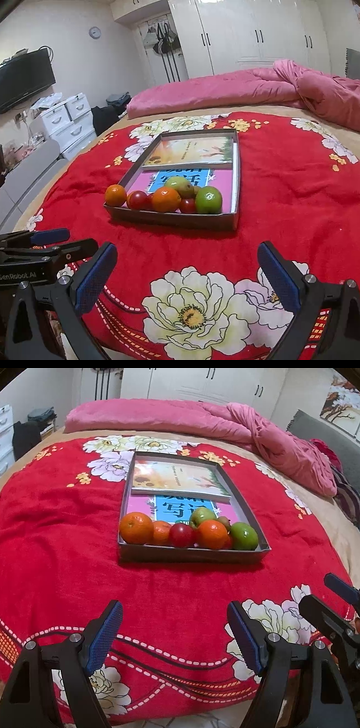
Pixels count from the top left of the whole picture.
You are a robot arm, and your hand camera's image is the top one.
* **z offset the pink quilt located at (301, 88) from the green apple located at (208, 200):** 25.8 cm
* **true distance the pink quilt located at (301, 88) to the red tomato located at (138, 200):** 71.8 cm
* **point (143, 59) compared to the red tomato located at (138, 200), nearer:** The red tomato located at (138, 200)
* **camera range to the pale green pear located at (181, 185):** 27.4 cm
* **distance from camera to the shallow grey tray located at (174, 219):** 23.7 cm
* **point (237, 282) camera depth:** 15.8 cm
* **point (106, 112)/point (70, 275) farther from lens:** Point (106, 112)
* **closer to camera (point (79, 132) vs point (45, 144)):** Point (45, 144)
